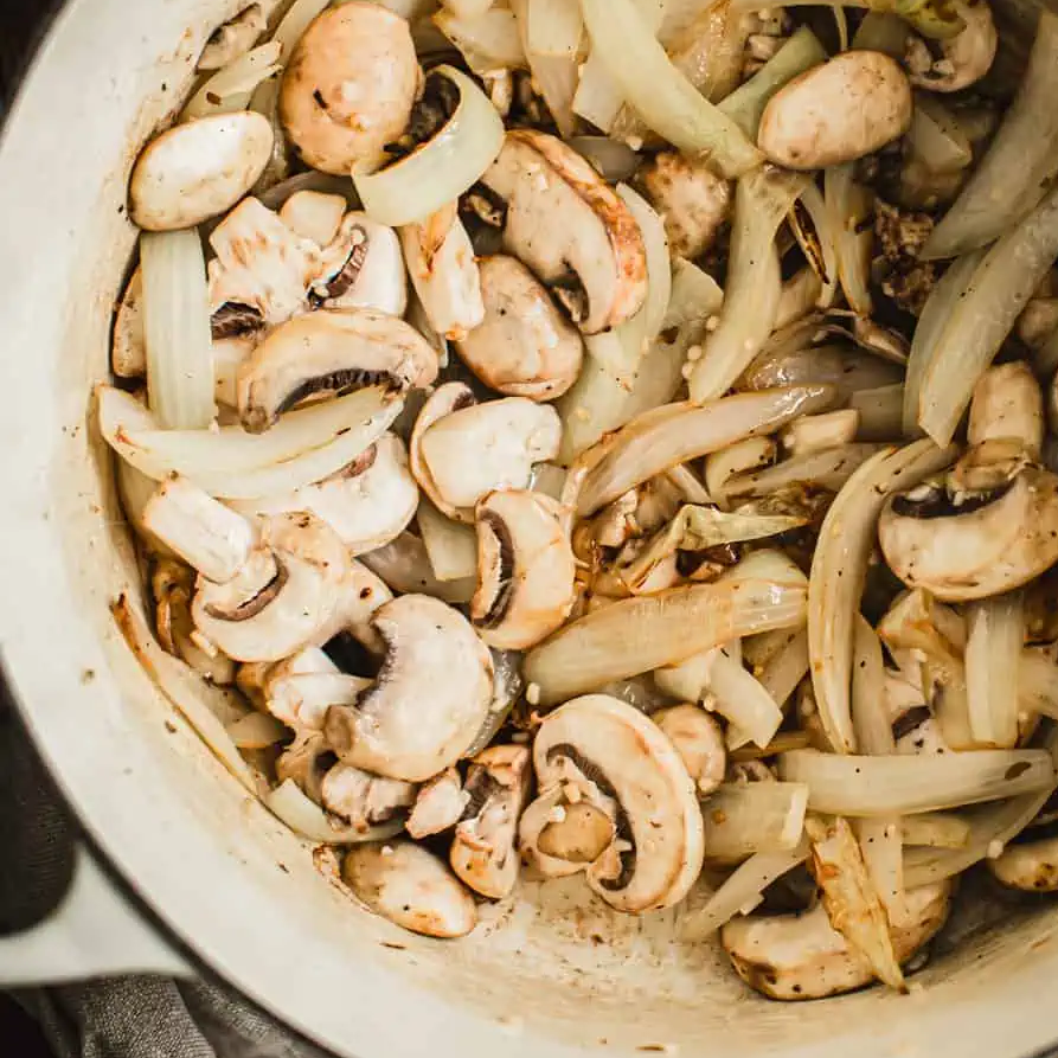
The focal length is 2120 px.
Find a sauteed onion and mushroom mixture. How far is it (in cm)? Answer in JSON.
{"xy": [712, 401], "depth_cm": 42.7}
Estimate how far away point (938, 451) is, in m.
0.423
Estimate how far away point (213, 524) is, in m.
0.407
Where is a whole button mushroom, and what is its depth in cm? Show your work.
Pixel: (350, 88)
Endpoints: (320, 171), (378, 5)
Apparent span = sqrt((378 - 320)**2 + (171 - 5)**2) = 176 px
True span ~ 3.4 cm
Distance = focal length * true span / apparent span = 2120 * 3.4 / 176 = 41.0 cm
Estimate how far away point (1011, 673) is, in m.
0.416
